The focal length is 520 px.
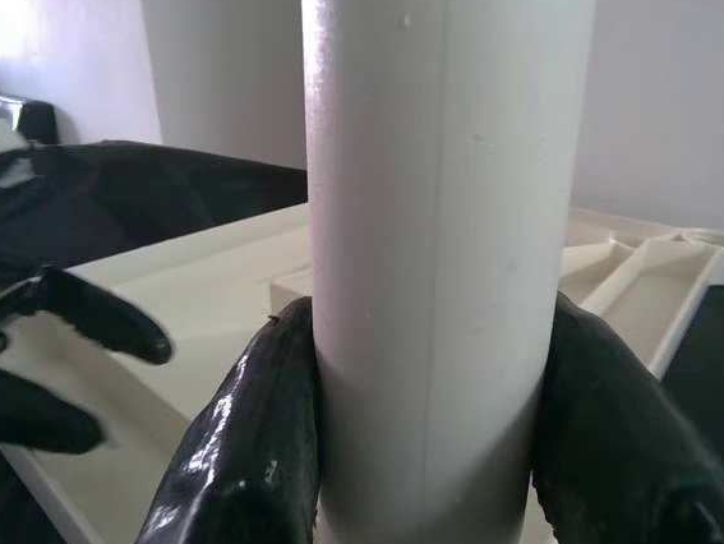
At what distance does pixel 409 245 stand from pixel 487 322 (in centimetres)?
1.4

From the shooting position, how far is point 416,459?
0.068 metres

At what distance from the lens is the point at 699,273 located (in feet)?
1.481

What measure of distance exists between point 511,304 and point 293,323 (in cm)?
3.3

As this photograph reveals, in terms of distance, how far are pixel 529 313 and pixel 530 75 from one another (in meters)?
0.029

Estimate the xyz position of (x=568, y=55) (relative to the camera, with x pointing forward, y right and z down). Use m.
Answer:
(0.059, 0.024, -0.025)

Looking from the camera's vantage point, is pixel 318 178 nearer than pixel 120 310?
Yes

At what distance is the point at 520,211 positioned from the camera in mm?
62

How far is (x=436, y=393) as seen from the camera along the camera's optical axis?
0.066 metres

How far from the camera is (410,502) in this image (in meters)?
0.071

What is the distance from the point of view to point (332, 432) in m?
0.074

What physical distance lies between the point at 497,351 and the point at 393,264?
0.057 ft

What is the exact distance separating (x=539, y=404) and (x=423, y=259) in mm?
29

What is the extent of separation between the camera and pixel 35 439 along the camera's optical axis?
19.7cm

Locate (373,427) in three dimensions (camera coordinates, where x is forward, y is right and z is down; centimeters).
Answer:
(6.9, 0.2, 2.1)

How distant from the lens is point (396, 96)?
0.191 feet

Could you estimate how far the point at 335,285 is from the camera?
0.068 m

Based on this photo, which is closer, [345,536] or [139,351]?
[345,536]

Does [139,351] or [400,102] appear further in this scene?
[139,351]

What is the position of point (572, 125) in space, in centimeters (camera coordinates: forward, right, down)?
(6.3, 2.6, -1.8)
